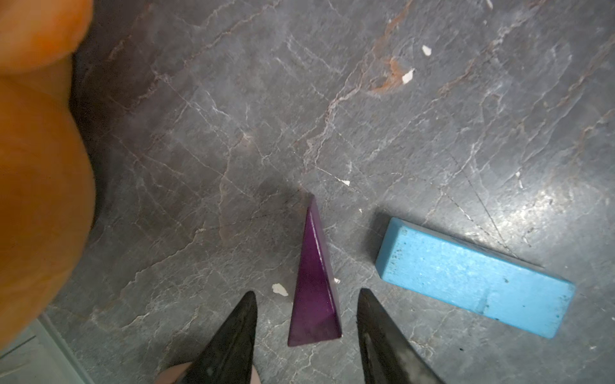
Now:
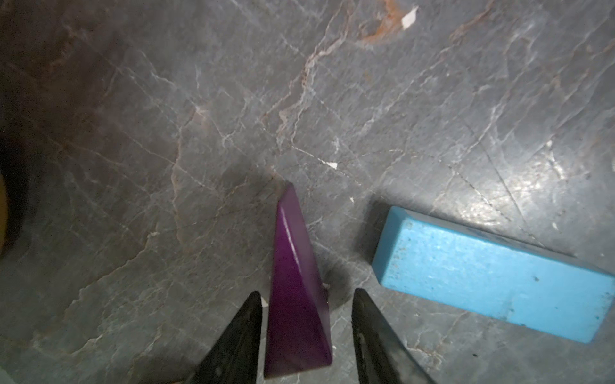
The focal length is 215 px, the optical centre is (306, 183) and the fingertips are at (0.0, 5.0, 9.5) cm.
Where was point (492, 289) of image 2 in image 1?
[470, 287]
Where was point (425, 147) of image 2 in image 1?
[419, 172]
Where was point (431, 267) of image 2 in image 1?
[422, 266]
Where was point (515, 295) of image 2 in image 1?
[490, 293]
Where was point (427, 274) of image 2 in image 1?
[419, 272]
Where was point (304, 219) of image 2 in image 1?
[321, 223]
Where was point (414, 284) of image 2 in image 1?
[407, 279]
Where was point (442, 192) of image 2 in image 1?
[432, 208]
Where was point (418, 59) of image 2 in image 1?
[414, 106]
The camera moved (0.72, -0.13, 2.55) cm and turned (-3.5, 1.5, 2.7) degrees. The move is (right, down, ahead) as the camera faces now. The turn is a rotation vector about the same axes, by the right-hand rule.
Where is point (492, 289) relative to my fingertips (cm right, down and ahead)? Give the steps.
In image 1: (470, 287)
Lens distortion: small
Corrected for the turn = (470, 287) rotated by (3.5, -1.5, -2.7) degrees = (461, 262)
Parallax in x = 461 - 492 = -31 px
Pixels from centre = 461 - 306 = 155 px
Depth = (focal length · move right - pixels from centre · move ahead) / parallax = (215 · 0.72 - 155 · 2.55) / (-31) = (154.8 - 395.25) / (-31) = -240.45 / (-31) = 7.8 cm
Right of the camera ≈ 6.8 cm
Down from the camera ≈ 3.6 cm
Offset = (right, down, depth) - fingertips = (6.8, 3.6, 7.8) - (0.0, 5.0, 9.5) = (6.8, -1.4, -1.7) cm
Would the fingertips close on that exact spot? no
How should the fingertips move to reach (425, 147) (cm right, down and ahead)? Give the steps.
In image 1: (419, 172)
Lens distortion: small
Corrected for the turn = (419, 172) rotated by (3.5, -1.5, -2.7) degrees = (412, 154)
Parallax in x = 412 - 425 = -13 px
Pixels from centre = 412 - 306 = 106 px
Depth = (focal length · move right - pixels from centre · move ahead) / parallax = (215 · 0.72 - 106 · 2.55) / (-13) = (154.8 - 270.3) / (-13) = -115.5 / (-13) = 8.9 cm
Right of the camera = (x - centre x) · depth / focal length = (425 - 306) · 8.9 / 215 = 4.9 cm
Down from the camera = (y - centre y) · depth / focal length = (147 - 183) · 8.9 / 215 = -1.5 cm
Offset = (right, down, depth) - fingertips = (4.9, -1.5, 8.9) - (0.0, 5.0, 9.5) = (4.9, -6.5, -0.6) cm
Would the fingertips close on that exact spot? no
